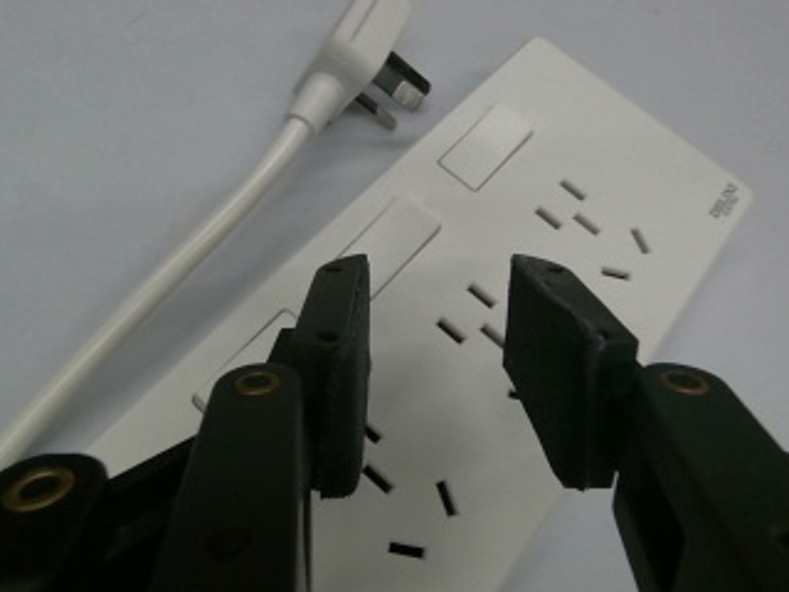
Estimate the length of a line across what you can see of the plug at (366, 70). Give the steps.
True size ~ 3.5 cm
Edges: (324, 42), (418, 105)
Apparent size = sqrt((418 - 324)**2 + (105 - 42)**2) = 113 px
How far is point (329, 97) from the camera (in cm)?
15.5
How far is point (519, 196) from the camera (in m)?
0.148
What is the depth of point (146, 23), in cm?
18.5
